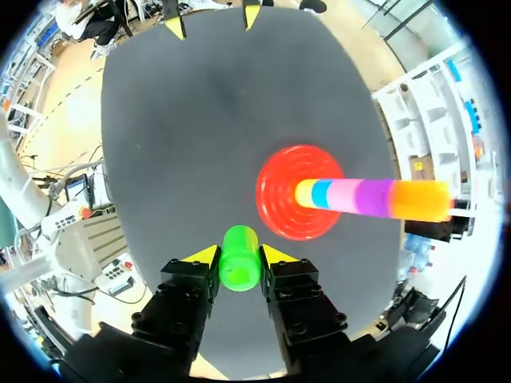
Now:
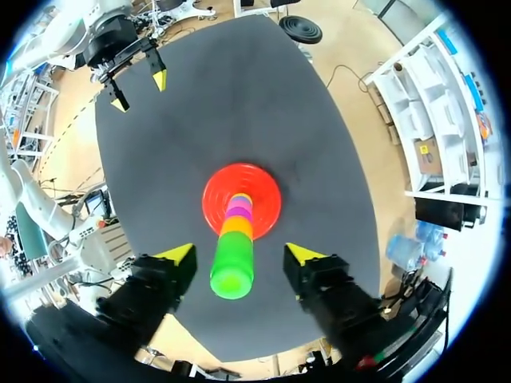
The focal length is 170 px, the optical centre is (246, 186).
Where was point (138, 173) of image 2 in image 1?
[157, 139]
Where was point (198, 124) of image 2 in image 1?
[255, 91]
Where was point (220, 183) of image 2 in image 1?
[287, 162]
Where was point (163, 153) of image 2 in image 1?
[202, 116]
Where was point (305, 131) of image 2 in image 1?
[360, 124]
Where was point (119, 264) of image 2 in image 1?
[106, 269]
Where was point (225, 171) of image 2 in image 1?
[293, 148]
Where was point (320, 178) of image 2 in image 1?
[372, 173]
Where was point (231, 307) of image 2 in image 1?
[266, 323]
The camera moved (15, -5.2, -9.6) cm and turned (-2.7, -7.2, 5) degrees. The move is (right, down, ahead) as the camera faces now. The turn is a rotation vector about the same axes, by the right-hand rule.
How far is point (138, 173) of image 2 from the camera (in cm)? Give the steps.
In image 1: (157, 139)
Lens distortion: too large to triangulate
Depth ≈ 38.0 cm
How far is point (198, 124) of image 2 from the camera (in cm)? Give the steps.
In image 1: (255, 91)
Lens distortion: too large to triangulate
Depth ≈ 37.0 cm
